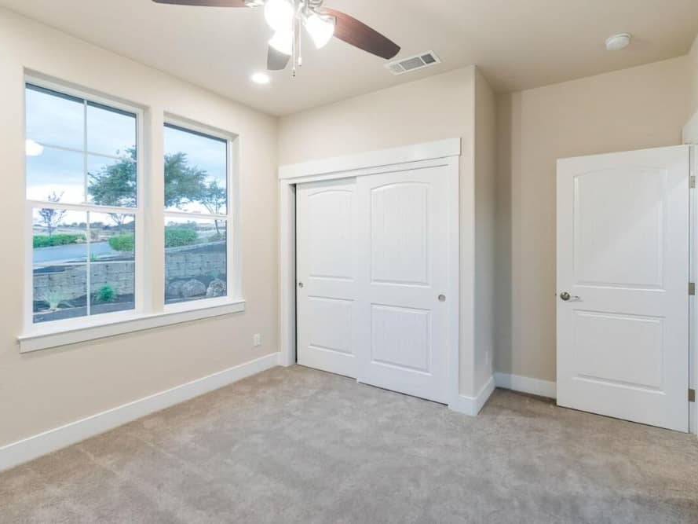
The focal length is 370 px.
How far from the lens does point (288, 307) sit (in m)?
4.12

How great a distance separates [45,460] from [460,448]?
263 centimetres

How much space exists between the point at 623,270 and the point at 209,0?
3.15 m

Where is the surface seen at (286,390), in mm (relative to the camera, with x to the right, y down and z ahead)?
(-572, 1181, 3433)

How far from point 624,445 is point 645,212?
1.65m

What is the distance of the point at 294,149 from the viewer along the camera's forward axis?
399 centimetres

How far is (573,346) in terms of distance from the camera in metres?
2.98

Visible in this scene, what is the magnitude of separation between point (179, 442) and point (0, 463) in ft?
3.18

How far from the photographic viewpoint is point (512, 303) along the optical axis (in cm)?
343

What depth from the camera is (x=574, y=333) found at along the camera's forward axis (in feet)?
9.77

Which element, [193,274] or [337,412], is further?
[193,274]

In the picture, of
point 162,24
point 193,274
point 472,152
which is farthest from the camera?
point 193,274

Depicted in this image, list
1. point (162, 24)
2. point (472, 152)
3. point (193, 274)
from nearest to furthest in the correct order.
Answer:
point (162, 24) < point (472, 152) < point (193, 274)

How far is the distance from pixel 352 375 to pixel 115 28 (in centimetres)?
333

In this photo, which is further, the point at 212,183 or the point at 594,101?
the point at 212,183

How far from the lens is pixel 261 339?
4010 millimetres

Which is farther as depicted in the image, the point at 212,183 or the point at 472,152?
the point at 212,183

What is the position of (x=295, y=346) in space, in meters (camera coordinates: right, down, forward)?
(-0.60, 0.96, 4.22)

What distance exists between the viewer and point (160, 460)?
2.37m

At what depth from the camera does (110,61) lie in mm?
2785

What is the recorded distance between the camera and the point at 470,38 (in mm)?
2518

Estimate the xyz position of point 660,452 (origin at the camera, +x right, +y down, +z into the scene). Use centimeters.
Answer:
(200, 122, 232)

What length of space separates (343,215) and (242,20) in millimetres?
1838
